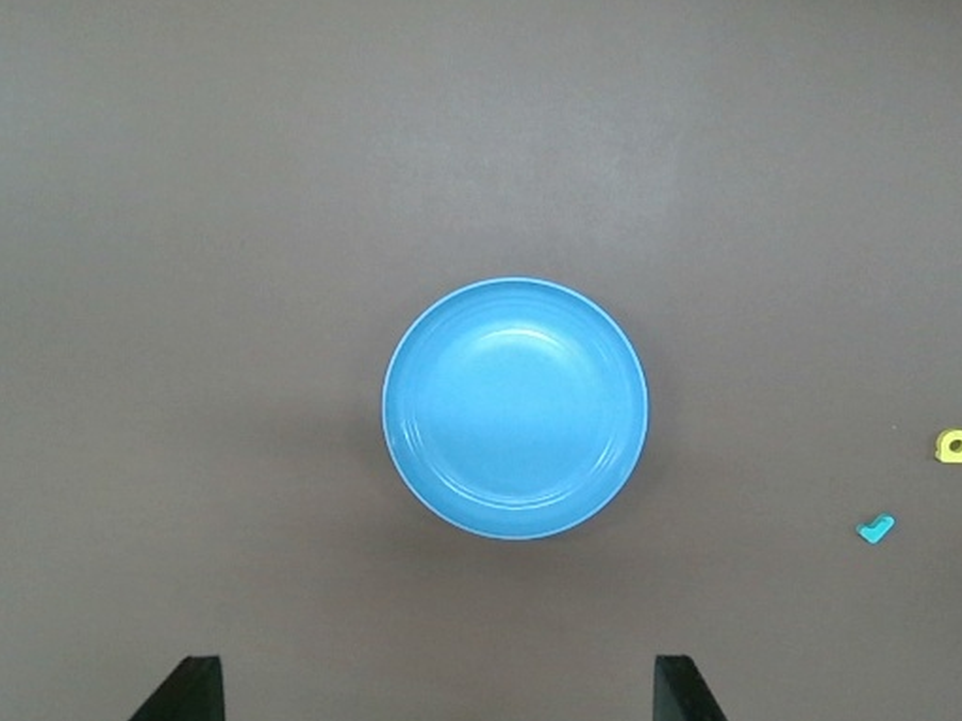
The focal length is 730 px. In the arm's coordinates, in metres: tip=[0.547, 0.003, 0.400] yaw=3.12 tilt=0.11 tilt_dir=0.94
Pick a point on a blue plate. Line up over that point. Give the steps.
Blue plate: at (515, 395)
Spot straight below the gripper: (507, 382)
Offset right in the picture: about 0.006 m
Offset up in the picture: about -0.010 m
Picture right, in the arm's axes = (cos(yaw), sin(yaw)) = (cos(3.12), sin(3.12)) = (-1.000, 0.022)
Picture up, in the arm's axes = (-sin(yaw), cos(yaw)) = (-0.022, -1.000)
Move = offset right * picture right + offset up * picture up = 0.006 * (-1.000, 0.022) + (-0.010) * (-0.022, -1.000) = (-0.006, 0.010) m
New position = tip + move = (0.547, 0.003) + (-0.006, 0.010) = (0.541, 0.013) m
Distance to move = sqrt((-0.006)^2 + 0.010^2) = 0.012 m
Lined up before the move (within 0.02 m)? 0.012 < 0.02, so yes
